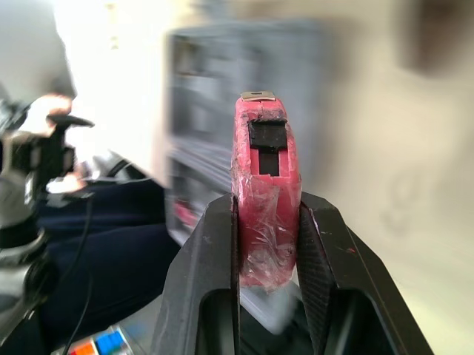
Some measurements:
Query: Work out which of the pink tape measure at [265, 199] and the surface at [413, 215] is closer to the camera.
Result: pink tape measure at [265, 199]
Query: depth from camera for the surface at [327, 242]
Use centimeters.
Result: 6.5
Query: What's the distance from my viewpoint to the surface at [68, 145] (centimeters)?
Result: 34.9
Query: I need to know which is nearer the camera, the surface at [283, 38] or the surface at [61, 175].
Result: surface at [283, 38]
